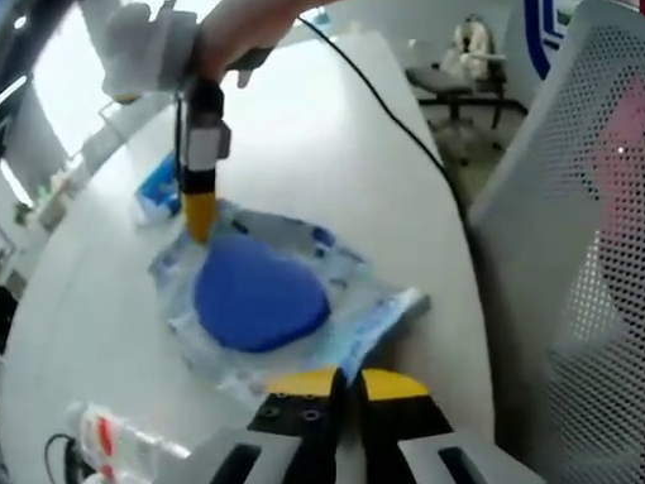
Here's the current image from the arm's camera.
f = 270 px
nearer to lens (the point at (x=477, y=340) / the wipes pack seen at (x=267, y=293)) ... The point at (x=477, y=340).
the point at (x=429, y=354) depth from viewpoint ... 12.9 cm.
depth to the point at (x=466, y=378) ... 11.3 cm.
